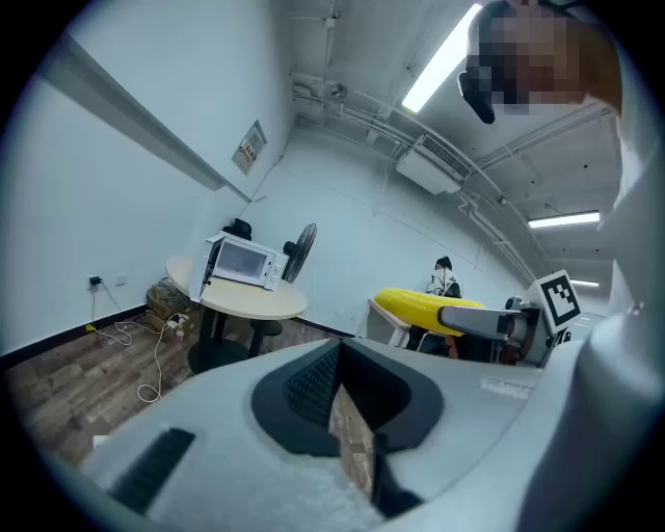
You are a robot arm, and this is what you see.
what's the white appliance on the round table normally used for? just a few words heating up food
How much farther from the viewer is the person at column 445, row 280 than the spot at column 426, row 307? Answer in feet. 3.6 feet
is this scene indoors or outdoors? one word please indoors
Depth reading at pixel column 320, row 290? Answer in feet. 7.8 feet
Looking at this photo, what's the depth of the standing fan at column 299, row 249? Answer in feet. 5.9 feet
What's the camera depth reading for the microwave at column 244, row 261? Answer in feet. 3.3 feet
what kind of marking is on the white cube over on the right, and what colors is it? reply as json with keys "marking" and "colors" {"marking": "square fiducial marker", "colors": ["black", "white"]}
